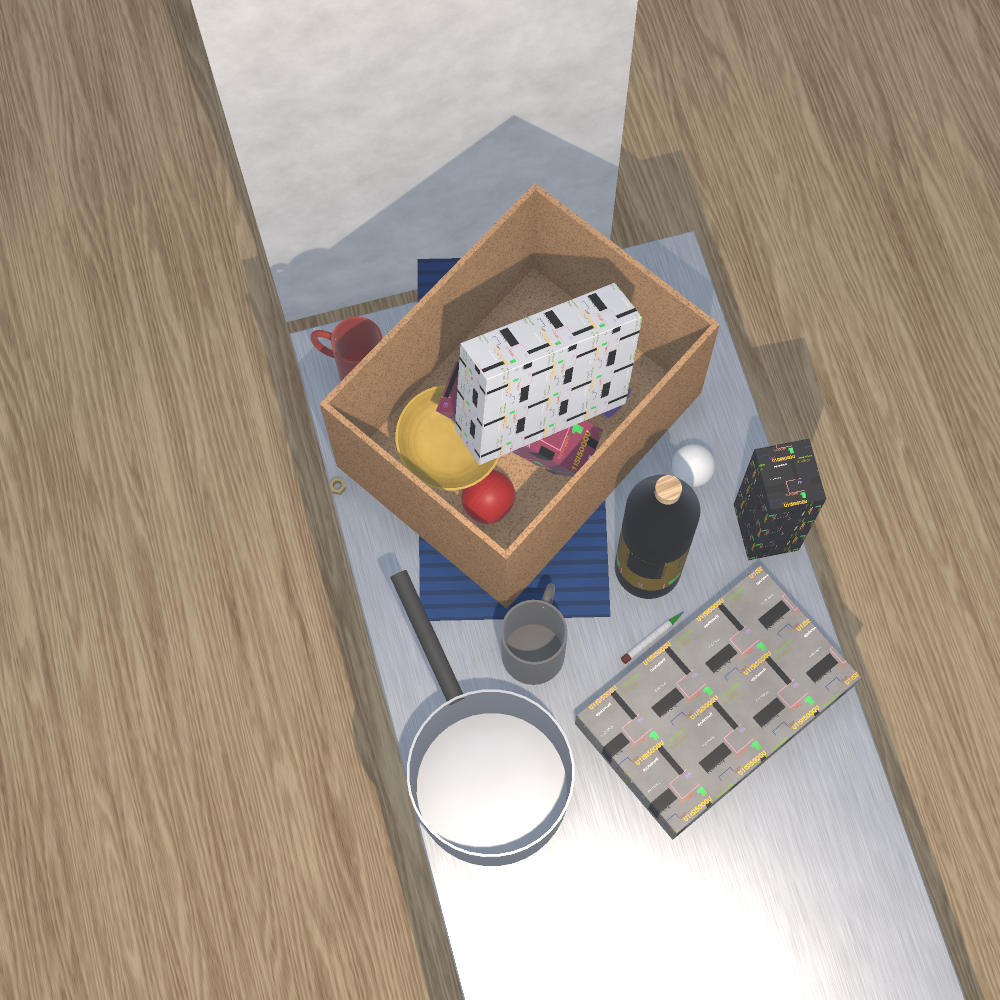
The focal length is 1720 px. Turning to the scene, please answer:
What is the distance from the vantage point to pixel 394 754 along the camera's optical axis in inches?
110.21

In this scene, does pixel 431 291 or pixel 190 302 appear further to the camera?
pixel 190 302

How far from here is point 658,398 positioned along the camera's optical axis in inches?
82.97

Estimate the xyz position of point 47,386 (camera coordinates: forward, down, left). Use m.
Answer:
(3.014, -0.199, 0.795)

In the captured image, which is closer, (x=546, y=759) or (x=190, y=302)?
(x=546, y=759)

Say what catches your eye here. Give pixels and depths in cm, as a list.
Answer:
- pen [649, 639]: 219.8 cm
- mug [534, 640]: 220.5 cm

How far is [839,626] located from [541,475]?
816 millimetres

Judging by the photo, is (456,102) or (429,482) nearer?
(429,482)

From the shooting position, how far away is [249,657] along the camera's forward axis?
9.362 feet

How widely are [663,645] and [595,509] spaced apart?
0.218 meters

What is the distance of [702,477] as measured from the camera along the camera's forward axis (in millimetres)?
2234

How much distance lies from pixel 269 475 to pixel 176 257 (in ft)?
1.501

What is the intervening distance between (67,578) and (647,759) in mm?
1226

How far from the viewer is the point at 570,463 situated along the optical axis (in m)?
2.185

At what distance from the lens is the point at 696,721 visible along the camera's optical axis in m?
2.116

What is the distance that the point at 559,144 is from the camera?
107.56 inches

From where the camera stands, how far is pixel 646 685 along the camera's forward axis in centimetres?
213.1

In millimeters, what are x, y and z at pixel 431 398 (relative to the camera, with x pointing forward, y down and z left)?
(2222, -131, 89)
